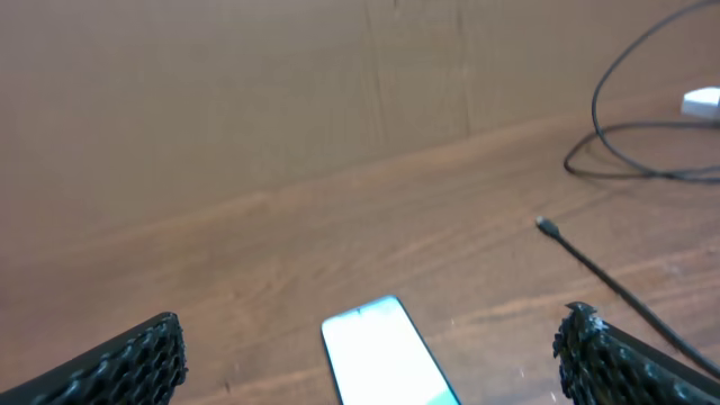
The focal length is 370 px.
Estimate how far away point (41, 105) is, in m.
0.517
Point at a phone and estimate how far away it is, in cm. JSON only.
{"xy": [386, 370], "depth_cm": 27.0}
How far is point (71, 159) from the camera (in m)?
0.552
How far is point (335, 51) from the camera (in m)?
0.559
